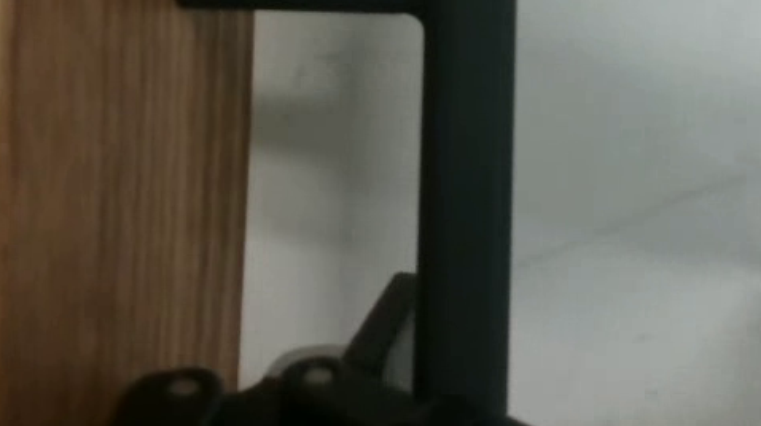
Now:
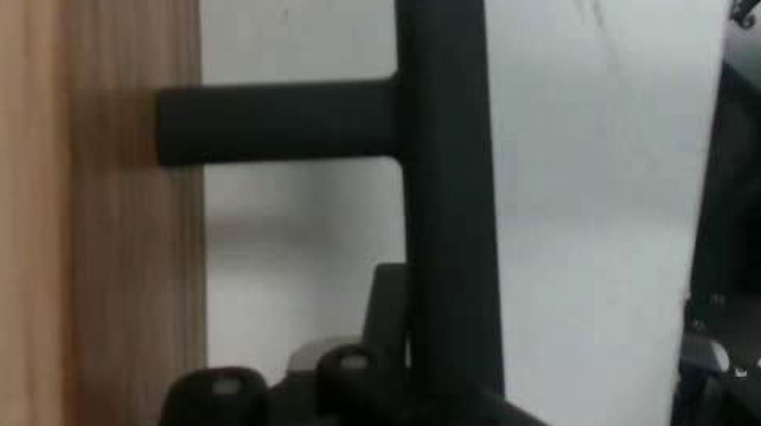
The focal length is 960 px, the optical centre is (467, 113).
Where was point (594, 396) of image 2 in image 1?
out of view
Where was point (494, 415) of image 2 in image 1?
on the gripper
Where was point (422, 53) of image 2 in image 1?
moved
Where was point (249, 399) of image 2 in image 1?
on the gripper
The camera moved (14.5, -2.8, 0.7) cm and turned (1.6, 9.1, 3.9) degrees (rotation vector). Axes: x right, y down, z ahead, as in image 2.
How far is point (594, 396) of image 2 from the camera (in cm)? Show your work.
Same point in image 1: out of view, so can't triangulate
Estimated depth ~ 23.8 cm
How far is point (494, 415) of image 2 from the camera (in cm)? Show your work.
Same point in image 1: it moves with the camera, so can't triangulate
Estimated depth ~ 11.0 cm
